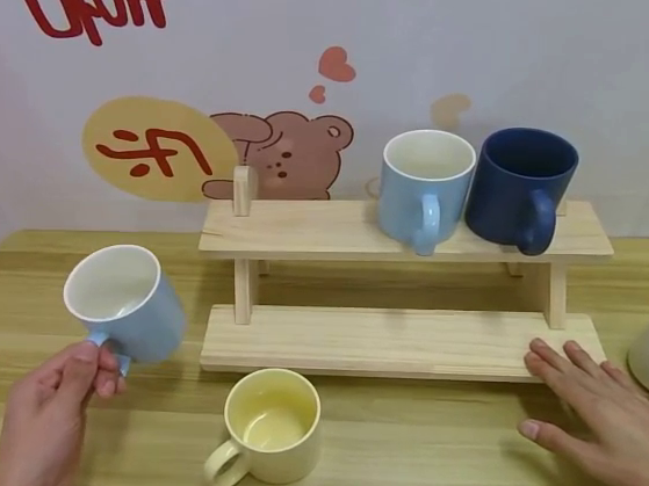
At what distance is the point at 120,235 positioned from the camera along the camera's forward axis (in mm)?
734

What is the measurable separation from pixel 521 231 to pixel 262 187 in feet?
1.016

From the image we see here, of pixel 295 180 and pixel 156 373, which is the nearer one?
pixel 156 373

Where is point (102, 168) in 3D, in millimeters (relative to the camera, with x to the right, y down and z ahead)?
(-269, -101, 638)

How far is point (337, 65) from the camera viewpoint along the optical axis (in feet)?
1.749

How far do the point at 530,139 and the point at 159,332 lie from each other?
380mm

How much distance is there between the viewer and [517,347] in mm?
551

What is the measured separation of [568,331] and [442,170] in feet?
0.751

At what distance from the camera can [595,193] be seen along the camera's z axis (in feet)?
2.197

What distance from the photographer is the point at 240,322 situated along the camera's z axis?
57.1 cm

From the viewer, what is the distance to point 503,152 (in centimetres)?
48.1

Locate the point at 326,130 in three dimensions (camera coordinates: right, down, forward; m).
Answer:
(0.002, -0.138, 0.596)

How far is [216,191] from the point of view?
0.665 m

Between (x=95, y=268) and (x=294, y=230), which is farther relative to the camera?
(x=294, y=230)

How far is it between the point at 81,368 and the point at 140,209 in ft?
1.101

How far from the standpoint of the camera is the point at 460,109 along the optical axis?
58.7 cm

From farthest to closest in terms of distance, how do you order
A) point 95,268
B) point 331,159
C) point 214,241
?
1. point 331,159
2. point 214,241
3. point 95,268

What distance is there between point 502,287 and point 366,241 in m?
0.229

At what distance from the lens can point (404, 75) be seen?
0.553 m

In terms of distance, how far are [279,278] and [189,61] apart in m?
0.303

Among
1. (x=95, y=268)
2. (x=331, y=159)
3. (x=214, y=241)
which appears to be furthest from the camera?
(x=331, y=159)

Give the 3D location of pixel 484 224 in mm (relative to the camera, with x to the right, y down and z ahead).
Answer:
(151, -20, 524)
